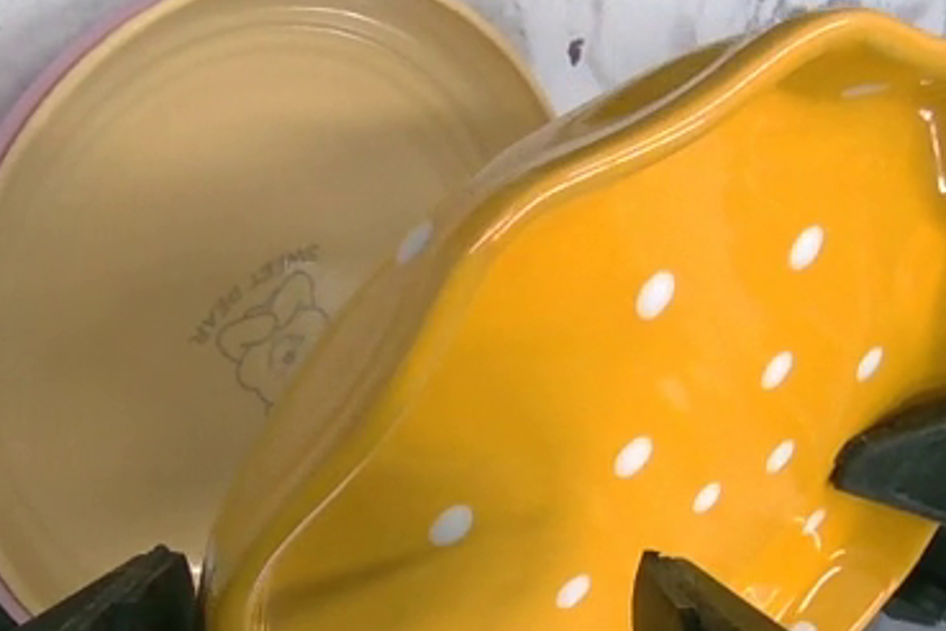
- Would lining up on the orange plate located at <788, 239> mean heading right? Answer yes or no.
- Yes.
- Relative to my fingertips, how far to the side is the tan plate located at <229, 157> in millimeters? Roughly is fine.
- Left by 52 millimetres.
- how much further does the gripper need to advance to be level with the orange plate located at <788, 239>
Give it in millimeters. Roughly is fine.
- Roughly 58 millimetres.
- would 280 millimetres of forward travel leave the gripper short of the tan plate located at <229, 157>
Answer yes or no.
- No.
